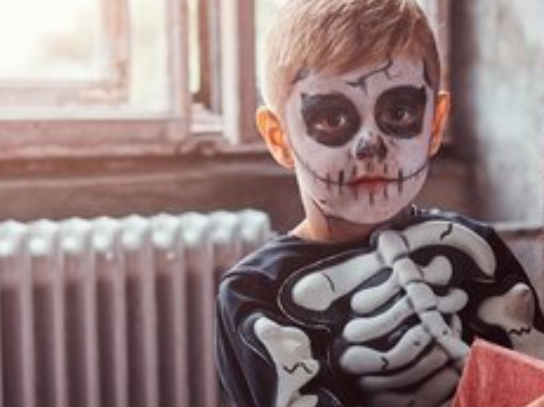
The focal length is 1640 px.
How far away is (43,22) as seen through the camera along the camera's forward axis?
10.4 ft

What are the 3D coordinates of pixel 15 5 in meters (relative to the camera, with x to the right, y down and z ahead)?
(-0.47, -0.37, 3.12)

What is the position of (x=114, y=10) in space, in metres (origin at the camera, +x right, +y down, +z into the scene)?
(-0.30, -0.36, 3.17)

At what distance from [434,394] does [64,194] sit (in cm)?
165

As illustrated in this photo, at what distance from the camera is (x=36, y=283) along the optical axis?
288 centimetres

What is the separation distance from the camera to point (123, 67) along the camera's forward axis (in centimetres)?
322

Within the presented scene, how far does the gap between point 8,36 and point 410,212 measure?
5.50 feet

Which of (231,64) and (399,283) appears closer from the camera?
(399,283)

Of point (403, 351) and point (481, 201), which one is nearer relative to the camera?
point (403, 351)

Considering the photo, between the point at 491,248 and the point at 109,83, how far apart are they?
1.73 m

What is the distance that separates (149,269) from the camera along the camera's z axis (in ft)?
9.64

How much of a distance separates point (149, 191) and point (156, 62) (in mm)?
272

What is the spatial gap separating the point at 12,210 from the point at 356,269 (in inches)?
61.1

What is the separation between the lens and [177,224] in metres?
3.00

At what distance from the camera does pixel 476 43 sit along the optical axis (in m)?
3.38

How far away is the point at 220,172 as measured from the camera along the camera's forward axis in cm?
318

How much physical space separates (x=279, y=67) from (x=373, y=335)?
0.27m

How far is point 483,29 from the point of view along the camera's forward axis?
3.36 meters

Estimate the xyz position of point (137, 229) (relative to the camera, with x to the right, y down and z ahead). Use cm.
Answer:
(-24, 5, 294)

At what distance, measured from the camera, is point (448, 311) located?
1519mm

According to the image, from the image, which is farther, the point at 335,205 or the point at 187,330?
the point at 187,330
